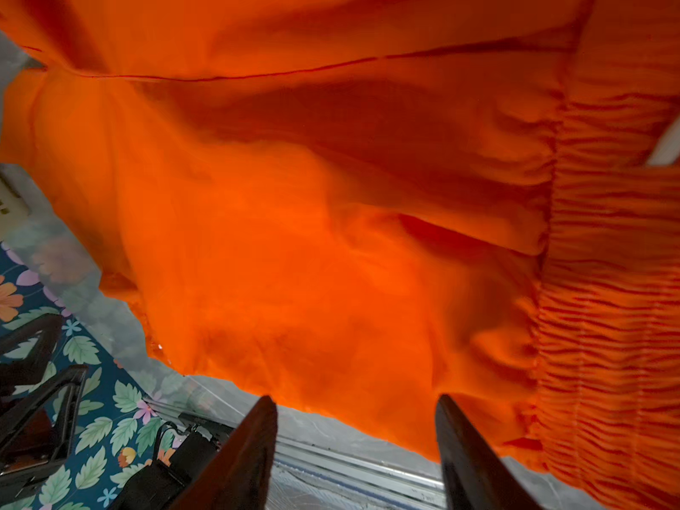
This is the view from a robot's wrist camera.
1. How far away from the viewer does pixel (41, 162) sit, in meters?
0.257 meters.
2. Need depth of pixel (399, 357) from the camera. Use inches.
6.1 inches.
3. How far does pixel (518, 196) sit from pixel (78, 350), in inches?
35.6 inches.
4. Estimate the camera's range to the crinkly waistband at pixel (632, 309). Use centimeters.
8.7 centimeters.
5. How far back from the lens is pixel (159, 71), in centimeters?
13.9 centimeters.
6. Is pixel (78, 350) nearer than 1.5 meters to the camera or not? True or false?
True.
